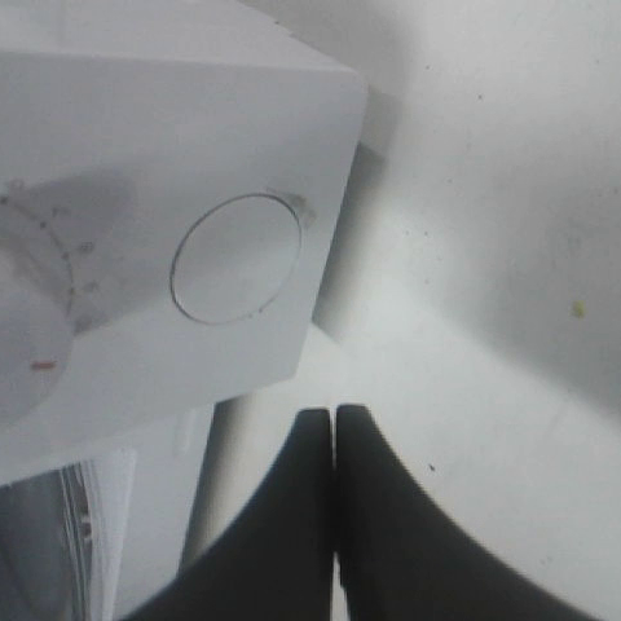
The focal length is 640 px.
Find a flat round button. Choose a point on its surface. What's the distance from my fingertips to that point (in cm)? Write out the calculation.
Where the fingertips would meet: at (321, 454), depth ≈ 12.0 cm
Flat round button: at (238, 256), depth ≈ 14.1 cm
Forward = object depth − fingertip depth = 14.1 − 12.0 = 2.1 cm
Right of the fingertips ≈ -1.8 cm
Down from the fingertips ≈ -3.8 cm
Distance = √(forward² + right² + down²) = √(2.1² + (-1.8)² + (-3.8)²) = 4.7 cm
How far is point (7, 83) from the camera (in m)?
0.097
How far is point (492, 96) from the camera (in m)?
0.138
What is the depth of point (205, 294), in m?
0.142
